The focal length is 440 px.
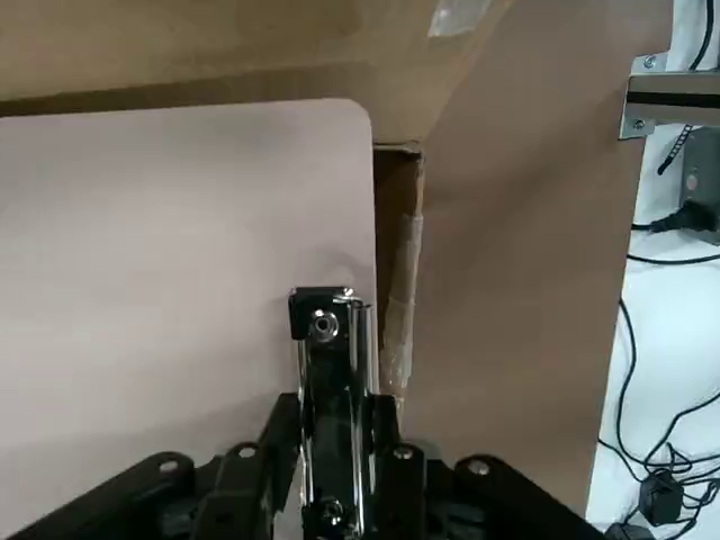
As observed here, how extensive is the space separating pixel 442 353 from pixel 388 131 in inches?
10.38

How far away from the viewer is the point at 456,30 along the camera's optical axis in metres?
0.376

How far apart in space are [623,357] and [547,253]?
222 mm

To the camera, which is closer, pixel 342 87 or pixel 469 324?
pixel 342 87

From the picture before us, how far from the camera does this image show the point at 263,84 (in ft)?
1.190

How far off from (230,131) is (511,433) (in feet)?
1.917

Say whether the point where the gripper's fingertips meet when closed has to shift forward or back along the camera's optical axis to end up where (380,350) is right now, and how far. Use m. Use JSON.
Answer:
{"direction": "forward", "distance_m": 0.125}

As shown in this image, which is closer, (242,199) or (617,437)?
(242,199)

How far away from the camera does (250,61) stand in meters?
0.353

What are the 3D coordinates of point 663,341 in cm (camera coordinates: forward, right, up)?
(59.2, 41.2, -8.9)

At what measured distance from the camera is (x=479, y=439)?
58.9 centimetres

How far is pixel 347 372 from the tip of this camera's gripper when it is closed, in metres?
0.026

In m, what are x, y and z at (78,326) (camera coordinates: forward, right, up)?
(0.151, -0.099, -0.018)

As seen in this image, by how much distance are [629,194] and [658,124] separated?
75 millimetres

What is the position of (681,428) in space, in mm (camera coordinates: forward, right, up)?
(675, 498, -237)

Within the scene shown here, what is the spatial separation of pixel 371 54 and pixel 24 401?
34.3 centimetres

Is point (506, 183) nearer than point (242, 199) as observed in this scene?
No

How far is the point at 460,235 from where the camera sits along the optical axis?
1.503 feet

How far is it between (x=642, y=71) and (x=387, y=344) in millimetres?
384

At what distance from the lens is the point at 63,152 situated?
14.2cm

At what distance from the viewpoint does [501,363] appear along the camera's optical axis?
1.783 feet

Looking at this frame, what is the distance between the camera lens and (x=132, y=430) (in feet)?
0.516

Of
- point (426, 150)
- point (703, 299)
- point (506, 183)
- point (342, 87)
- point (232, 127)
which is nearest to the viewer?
point (232, 127)

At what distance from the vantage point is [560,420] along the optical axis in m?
0.610

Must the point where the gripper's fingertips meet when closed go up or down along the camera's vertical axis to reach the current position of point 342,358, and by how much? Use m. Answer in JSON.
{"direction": "up", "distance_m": 0.025}

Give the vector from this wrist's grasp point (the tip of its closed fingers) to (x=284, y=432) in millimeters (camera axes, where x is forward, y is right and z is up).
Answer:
(-33, -14, 7)

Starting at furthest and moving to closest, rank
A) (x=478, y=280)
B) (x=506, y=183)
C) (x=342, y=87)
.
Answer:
(x=478, y=280) → (x=506, y=183) → (x=342, y=87)
